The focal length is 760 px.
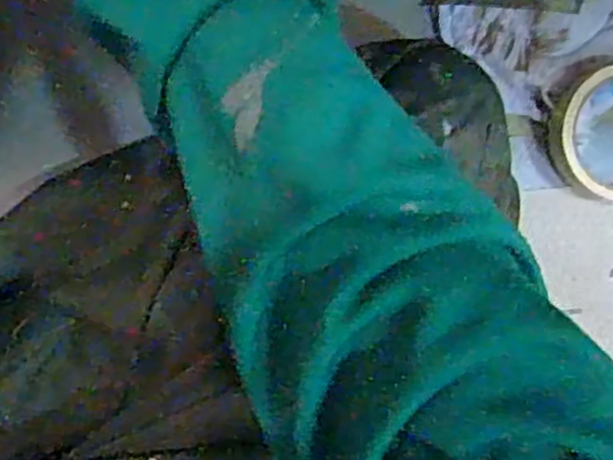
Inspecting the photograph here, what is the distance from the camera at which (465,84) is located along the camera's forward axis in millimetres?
427

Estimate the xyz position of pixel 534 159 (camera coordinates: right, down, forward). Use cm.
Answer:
(16.8, -5.2, 55.5)

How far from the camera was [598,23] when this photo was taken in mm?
537

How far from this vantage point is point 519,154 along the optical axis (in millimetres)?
556

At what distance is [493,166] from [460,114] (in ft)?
0.130

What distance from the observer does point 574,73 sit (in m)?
0.536

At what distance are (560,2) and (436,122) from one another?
18.2 centimetres

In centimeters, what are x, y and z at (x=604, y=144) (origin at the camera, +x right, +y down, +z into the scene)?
(21.9, -6.3, 55.1)

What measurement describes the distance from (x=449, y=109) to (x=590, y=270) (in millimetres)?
224

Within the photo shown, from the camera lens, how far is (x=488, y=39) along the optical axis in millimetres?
537

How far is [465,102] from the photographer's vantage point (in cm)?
42.5

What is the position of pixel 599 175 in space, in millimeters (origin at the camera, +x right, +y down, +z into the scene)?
(216, -40, 555)

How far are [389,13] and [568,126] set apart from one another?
0.151 m

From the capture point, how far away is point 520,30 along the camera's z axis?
21.06 inches

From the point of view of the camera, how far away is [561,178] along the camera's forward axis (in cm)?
55.5

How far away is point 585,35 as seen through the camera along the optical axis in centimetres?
53.4

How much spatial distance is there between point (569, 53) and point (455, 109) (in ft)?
0.546

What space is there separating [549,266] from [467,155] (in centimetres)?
18.7
